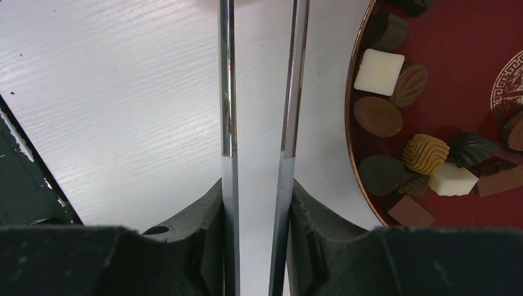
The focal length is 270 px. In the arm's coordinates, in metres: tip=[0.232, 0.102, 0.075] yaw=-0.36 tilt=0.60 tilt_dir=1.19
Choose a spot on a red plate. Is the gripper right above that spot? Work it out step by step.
Red plate: pixel (464, 40)
Going straight down, the gripper lands at: (257, 145)
Gap right in the picture ≈ 0.145 m
Gap up in the picture ≈ 0.080 m
Picture right, in the arm's axes = (cos(yaw), sin(yaw)) = (cos(-0.36), sin(-0.36)) = (0.936, -0.352)
Picture up, in the arm's axes = (-sin(yaw), cos(yaw)) = (0.352, 0.936)
Move = gap right × picture right + gap up × picture up = 0.145 × (0.936, -0.352) + 0.080 × (0.352, 0.936) = (0.164, 0.024) m
Goal = tip + move = (0.232, 0.102) + (0.164, 0.024) = (0.396, 0.126) m
Length of the move = √(0.164² + 0.024²) = 0.166 m
Lined up (within 0.02 m)? 0.166 ≥ 0.02, so no
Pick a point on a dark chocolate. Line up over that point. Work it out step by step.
Dark chocolate: pixel (473, 148)
Going straight down, the gripper lands at: (257, 145)
Gap right in the picture ≈ 0.154 m
Gap up in the picture ≈ 0.007 m
Picture right, in the arm's axes = (cos(yaw), sin(yaw)) = (cos(-0.36), sin(-0.36)) = (0.936, -0.352)
Picture up, in the arm's axes = (-sin(yaw), cos(yaw)) = (0.352, 0.936)
Move = gap right × picture right + gap up × picture up = 0.154 × (0.936, -0.352) + 0.007 × (0.352, 0.936) = (0.147, -0.048) m
Goal = tip + move = (0.232, 0.102) + (0.147, -0.048) = (0.379, 0.054) m
Length of the move = √(0.147² + (-0.048)²) = 0.155 m
Already lined up (within 0.02 m)? 0.155 ≥ 0.02, so no
